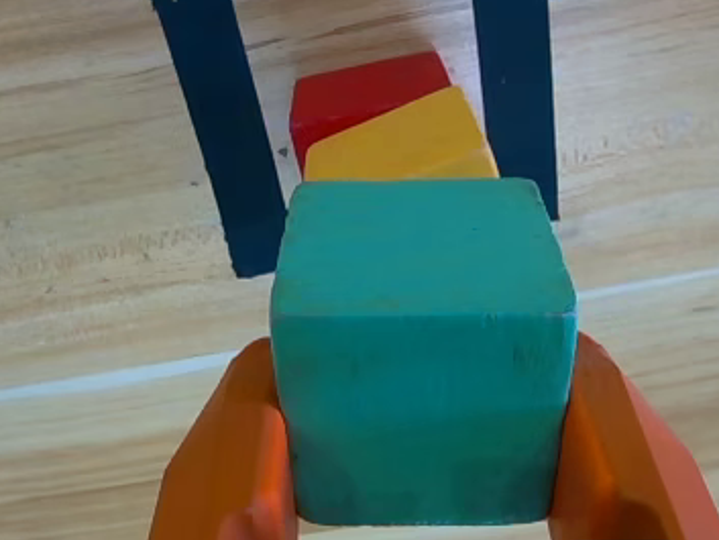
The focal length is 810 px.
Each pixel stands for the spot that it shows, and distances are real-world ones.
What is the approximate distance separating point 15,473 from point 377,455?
0.743 ft

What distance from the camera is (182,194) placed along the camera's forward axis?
0.786ft

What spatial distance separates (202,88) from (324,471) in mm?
141

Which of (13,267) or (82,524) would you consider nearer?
(13,267)

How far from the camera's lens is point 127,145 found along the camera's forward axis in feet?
0.760

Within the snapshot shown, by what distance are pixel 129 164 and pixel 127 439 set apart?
106 millimetres

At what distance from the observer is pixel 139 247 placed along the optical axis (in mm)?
248

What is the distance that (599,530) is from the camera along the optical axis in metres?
0.098

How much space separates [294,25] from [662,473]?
0.161 metres

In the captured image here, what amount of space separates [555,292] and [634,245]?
16.1cm

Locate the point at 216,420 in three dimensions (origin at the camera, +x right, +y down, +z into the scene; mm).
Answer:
(-20, 21, 111)

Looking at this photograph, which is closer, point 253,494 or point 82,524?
point 253,494

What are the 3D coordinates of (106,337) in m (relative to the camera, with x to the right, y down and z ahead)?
(-0.083, 0.022, 0.264)

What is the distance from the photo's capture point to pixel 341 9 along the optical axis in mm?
215

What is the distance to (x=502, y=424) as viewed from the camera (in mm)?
109

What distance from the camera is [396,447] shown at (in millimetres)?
112

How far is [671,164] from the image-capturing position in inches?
9.43

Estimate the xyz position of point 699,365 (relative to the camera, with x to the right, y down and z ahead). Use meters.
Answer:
(0.119, 0.034, 0.277)

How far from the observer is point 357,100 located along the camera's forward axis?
0.645 ft

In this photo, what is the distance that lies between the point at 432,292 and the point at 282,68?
13.4 cm

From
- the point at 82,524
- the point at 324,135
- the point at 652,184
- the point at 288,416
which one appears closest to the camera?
the point at 288,416

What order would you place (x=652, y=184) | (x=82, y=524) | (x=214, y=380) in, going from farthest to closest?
1. (x=82, y=524)
2. (x=214, y=380)
3. (x=652, y=184)
